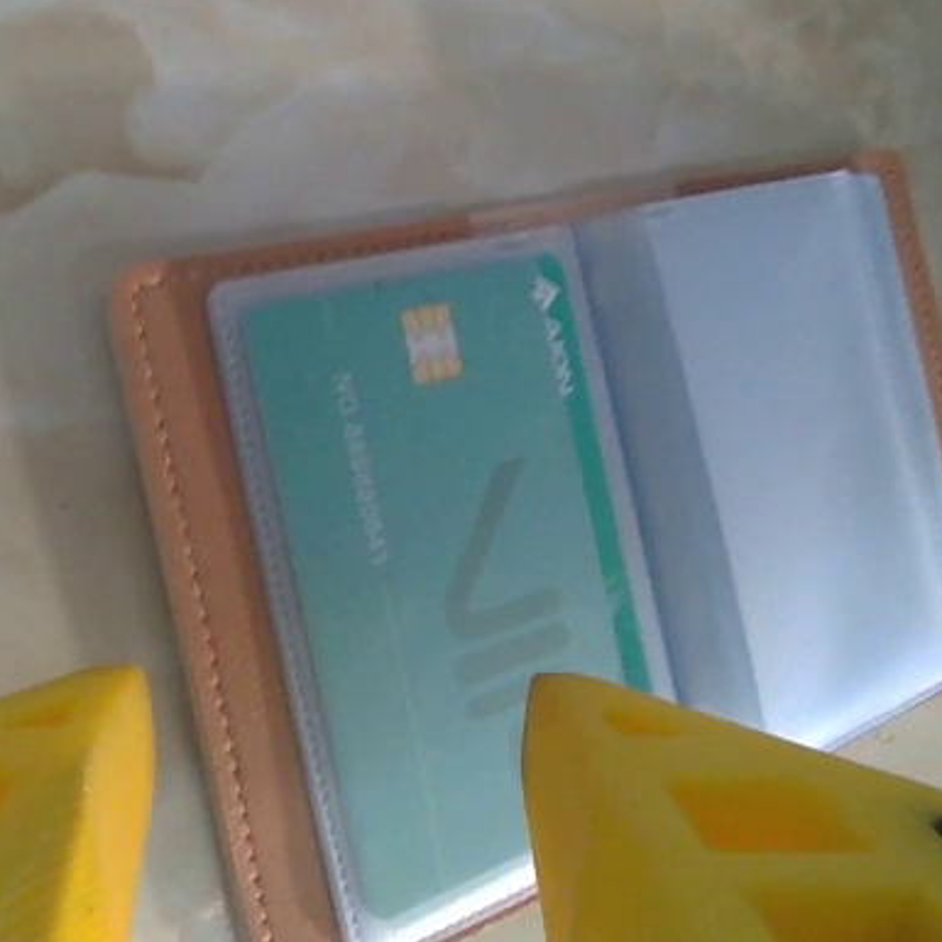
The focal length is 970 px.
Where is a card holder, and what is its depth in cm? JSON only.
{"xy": [686, 426], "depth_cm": 15.7}
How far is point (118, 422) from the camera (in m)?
0.132
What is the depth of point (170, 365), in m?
0.130
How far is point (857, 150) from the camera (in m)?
0.192
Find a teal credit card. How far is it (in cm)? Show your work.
Pixel: (463, 554)
Endpoints: (409, 275), (520, 867)
Size in pixels = sqrt((520 - 409)**2 + (867 - 275)**2) = 602 px
Physical size ~ 8.7 cm
Depth = focal length * physical size / size in pixels = 970 * 8.7 / 602 = 14.0 cm
